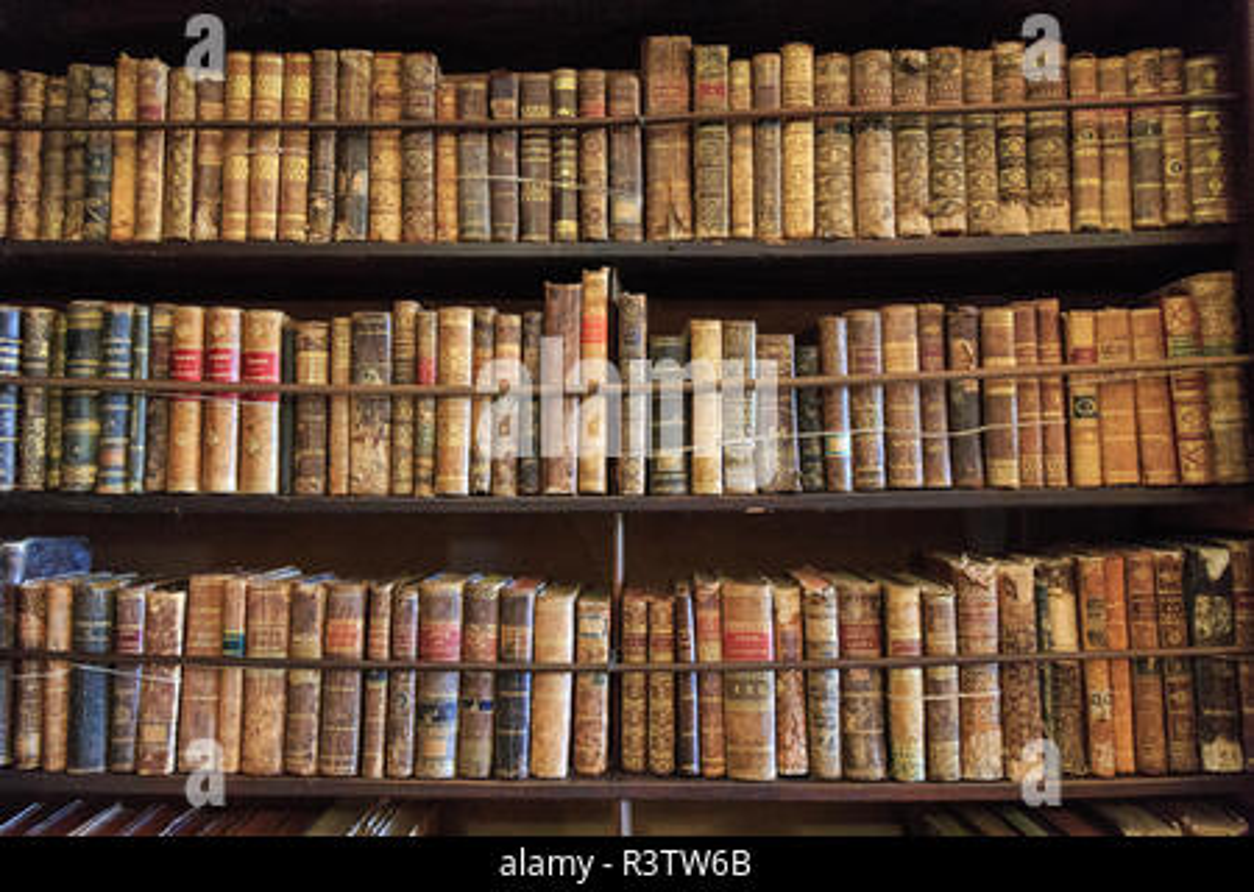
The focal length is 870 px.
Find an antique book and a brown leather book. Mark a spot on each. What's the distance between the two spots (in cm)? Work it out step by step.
Antique book: at (438, 684), depth ≈ 79.2 cm
Brown leather book: at (667, 137), depth ≈ 81.8 cm
Difference in the image plane ≈ 55.0 cm
Depth difference = 81.8 − 79.2 = 2.6 cm
Total distance = √(difference in the image plane² + depth difference²) = √(55.0² + 2.6²) = 55.1 cm
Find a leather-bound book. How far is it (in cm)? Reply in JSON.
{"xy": [1213, 670], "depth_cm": 77.7}
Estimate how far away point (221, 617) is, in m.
0.81
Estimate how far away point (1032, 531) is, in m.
0.99
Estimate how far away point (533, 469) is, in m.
0.81
